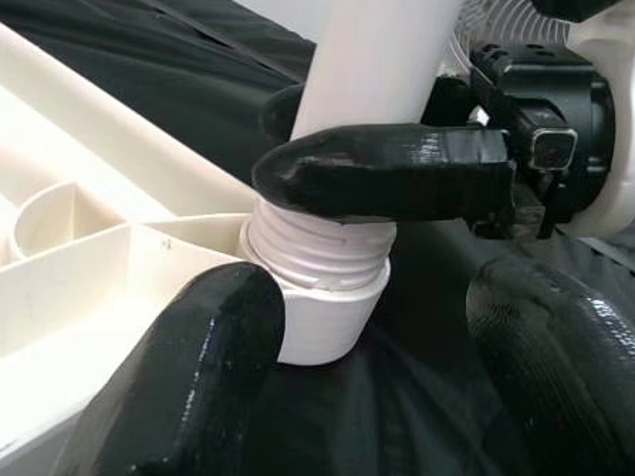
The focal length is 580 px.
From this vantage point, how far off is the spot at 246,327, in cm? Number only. 8.0
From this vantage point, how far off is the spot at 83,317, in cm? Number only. 15.5
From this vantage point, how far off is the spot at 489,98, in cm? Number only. 17.8
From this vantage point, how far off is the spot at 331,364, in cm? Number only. 20.2
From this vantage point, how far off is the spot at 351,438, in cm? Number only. 17.9
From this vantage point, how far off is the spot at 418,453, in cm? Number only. 18.1
